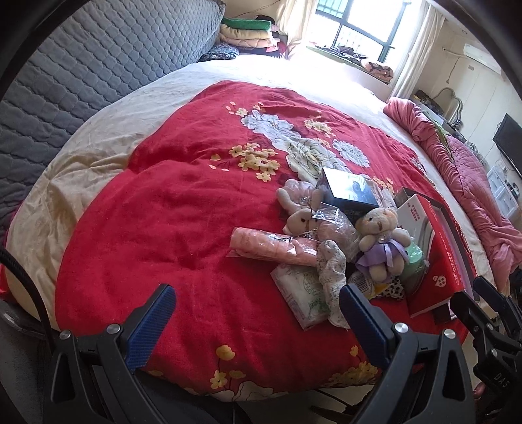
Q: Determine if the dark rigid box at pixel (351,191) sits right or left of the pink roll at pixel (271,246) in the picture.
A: right
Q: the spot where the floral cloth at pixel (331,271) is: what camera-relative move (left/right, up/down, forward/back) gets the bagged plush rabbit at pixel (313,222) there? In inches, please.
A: 0.1 in to the right; 1.8 in down; 2.3 in back
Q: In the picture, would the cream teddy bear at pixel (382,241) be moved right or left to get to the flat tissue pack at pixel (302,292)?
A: left
